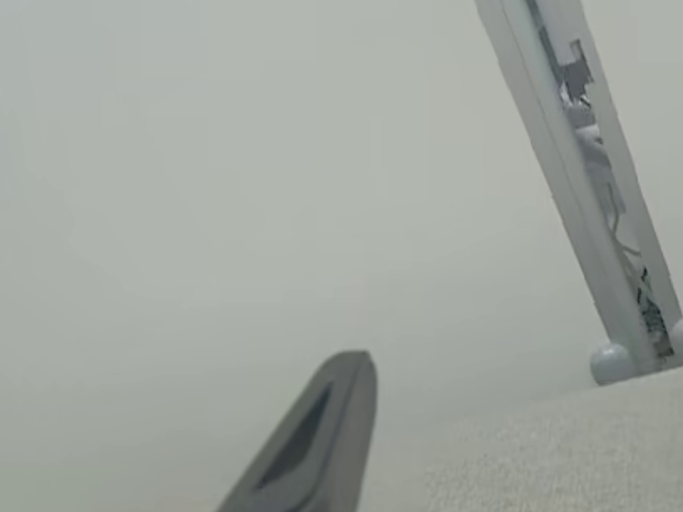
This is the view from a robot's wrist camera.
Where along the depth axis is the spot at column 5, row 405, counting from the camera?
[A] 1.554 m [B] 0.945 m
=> B
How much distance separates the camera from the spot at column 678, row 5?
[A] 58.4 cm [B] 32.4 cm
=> A
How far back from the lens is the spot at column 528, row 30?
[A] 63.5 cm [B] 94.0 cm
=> A
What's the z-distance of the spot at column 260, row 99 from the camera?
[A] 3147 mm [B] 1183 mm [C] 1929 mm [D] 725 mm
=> D
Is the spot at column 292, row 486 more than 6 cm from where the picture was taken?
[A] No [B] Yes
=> B
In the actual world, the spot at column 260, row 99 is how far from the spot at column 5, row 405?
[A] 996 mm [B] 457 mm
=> B
